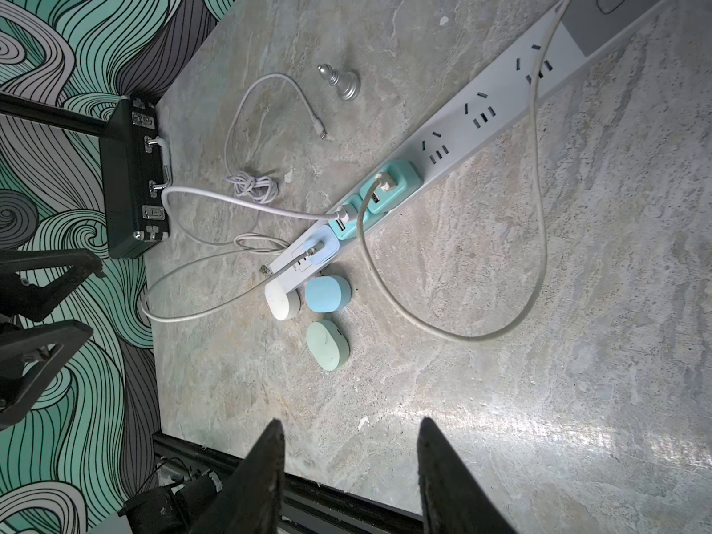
hey, in this photo is the power strip on the left or right side of the pale blue charger?
A: right B: left
A: right

To end up at the power strip, does the pale blue charger have to move farther from the camera or closer to it?
A: closer B: farther
A: closer

When the power strip is moved to the pale blue charger, is the motion up or down in the image?
A: down B: up
A: down

